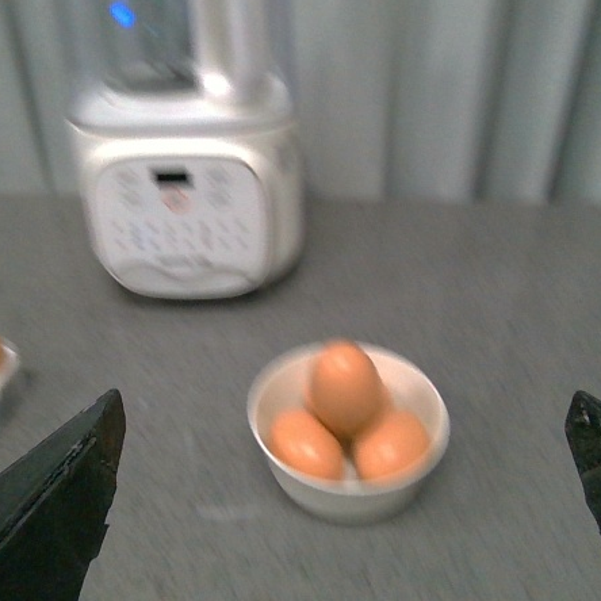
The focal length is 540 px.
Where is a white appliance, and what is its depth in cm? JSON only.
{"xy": [187, 150], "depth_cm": 41.7}
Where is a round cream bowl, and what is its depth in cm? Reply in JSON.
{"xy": [349, 500], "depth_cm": 29.5}
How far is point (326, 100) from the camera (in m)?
0.671
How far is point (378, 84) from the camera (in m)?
0.661
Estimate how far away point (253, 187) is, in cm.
43.5
